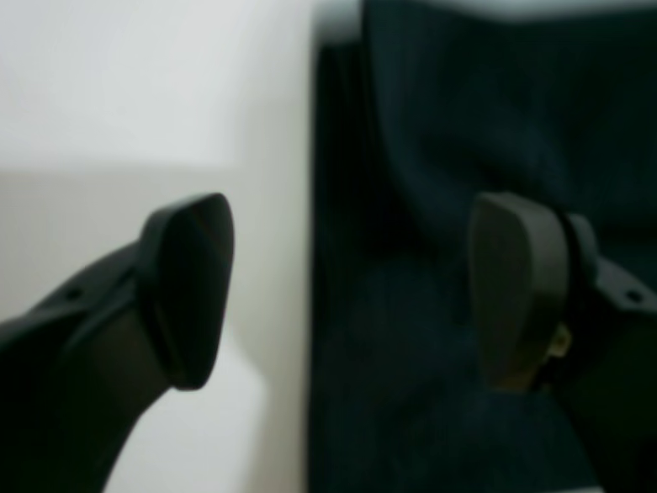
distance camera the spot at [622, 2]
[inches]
Approximately 6.1 in.
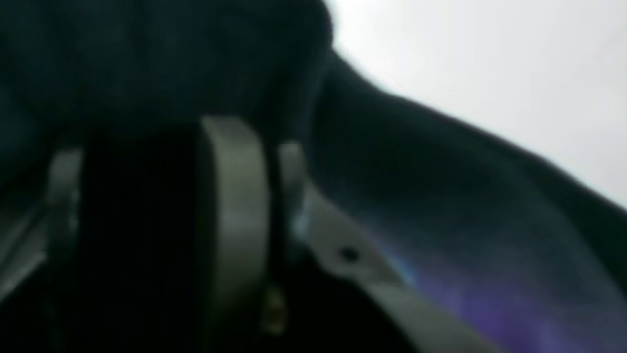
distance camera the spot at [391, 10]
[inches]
Approximately 6.9 in.
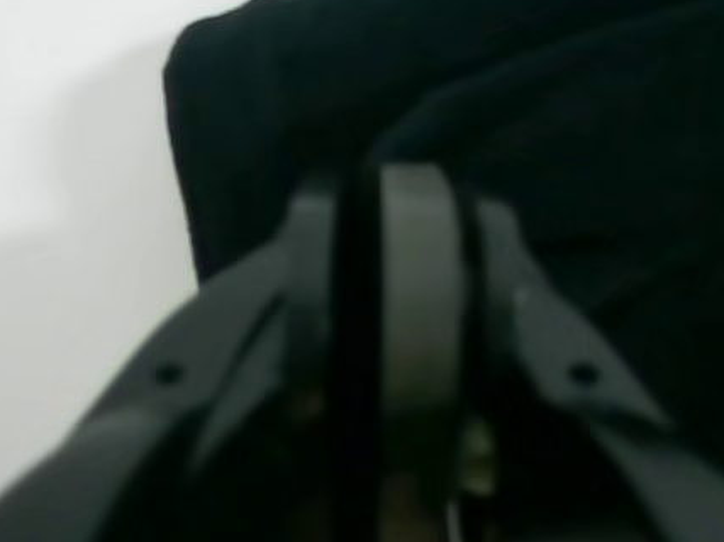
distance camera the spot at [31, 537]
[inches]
Approximately 2.6 in.
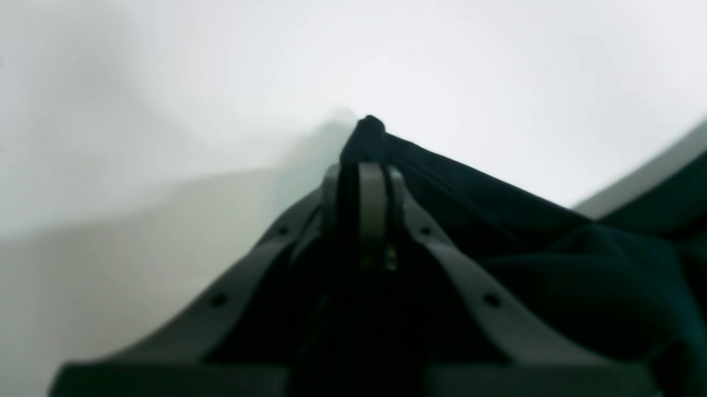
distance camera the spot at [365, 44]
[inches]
Approximately 5.8 in.
